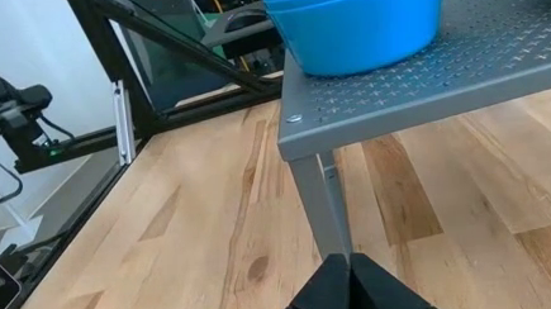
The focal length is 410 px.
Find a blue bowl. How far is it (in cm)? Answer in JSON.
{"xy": [350, 34], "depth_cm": 23.4}
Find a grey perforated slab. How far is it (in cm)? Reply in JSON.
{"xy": [522, 44], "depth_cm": 22.4}
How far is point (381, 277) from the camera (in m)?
0.087
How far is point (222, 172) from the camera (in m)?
0.538
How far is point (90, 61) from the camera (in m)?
2.679
